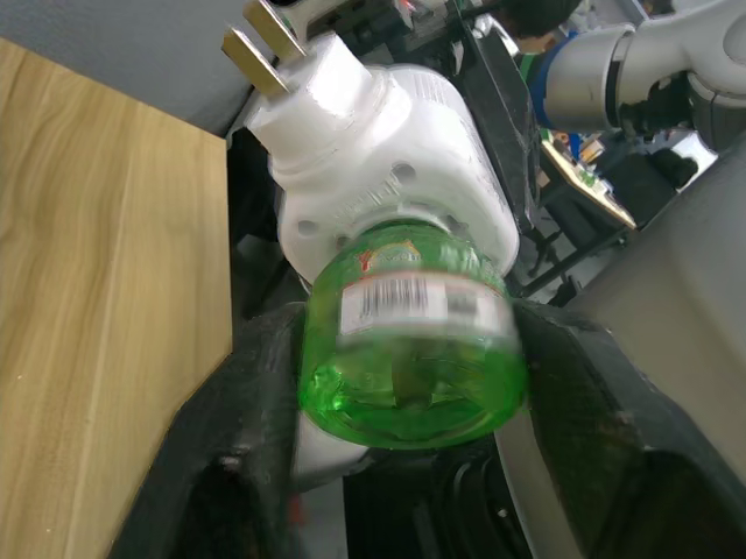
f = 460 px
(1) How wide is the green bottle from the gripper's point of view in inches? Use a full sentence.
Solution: Edge to edge, the green bottle spans 1.5in.
